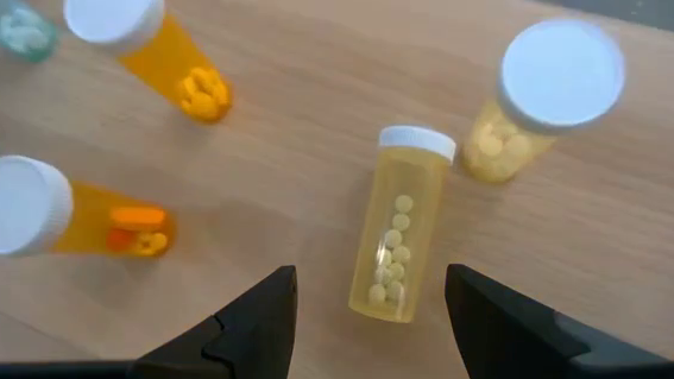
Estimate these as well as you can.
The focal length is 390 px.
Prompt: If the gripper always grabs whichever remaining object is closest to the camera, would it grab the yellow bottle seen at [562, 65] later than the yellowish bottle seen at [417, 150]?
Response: no

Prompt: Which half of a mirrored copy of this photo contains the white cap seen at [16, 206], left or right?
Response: right

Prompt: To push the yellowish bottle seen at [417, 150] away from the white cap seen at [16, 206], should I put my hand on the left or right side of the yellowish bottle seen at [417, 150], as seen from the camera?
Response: left

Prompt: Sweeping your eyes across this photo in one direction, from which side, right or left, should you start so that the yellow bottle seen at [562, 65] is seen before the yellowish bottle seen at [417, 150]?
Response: right

